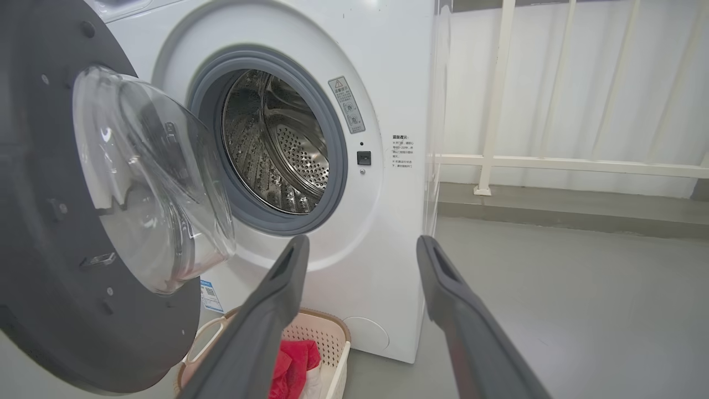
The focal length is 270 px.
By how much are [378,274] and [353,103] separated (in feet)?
0.970

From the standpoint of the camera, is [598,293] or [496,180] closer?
[598,293]

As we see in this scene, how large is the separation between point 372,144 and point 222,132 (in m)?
0.377

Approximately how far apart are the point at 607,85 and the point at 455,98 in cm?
57.9

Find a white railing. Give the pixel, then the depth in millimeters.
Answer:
(554, 164), 1147 millimeters

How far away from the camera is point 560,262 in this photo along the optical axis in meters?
0.910

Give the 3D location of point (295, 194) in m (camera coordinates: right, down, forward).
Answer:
(-0.193, -0.088, 0.882)

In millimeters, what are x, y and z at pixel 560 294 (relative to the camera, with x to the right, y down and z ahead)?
(602, 213, 782)

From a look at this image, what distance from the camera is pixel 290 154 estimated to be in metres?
0.893

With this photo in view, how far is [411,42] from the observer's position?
0.330 m

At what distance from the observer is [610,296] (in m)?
0.760

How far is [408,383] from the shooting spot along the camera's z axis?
58.1 centimetres

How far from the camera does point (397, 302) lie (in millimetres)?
521

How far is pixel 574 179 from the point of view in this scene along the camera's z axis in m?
1.251

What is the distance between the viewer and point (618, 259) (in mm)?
903

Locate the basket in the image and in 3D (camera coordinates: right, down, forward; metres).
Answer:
(327,337), at (-0.061, 0.253, 0.592)

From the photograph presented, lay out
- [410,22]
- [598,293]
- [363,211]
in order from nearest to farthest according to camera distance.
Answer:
[410,22] < [363,211] < [598,293]

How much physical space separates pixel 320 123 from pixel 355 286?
307 millimetres

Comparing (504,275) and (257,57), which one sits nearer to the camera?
(257,57)
